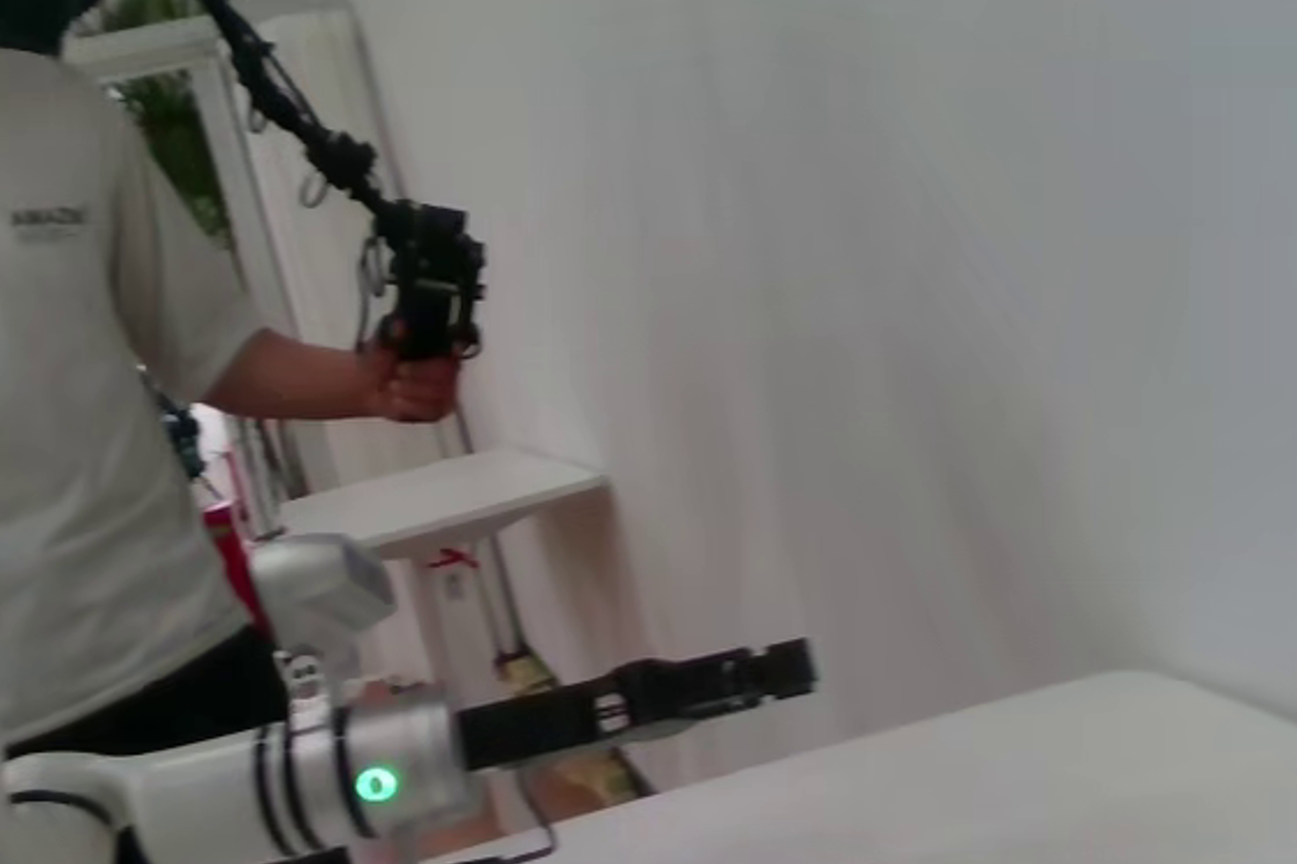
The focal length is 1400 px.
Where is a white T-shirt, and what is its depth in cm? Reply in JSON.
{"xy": [24, 253], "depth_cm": 110.1}
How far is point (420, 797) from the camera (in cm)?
54.9
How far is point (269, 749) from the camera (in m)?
0.561
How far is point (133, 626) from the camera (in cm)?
118.7
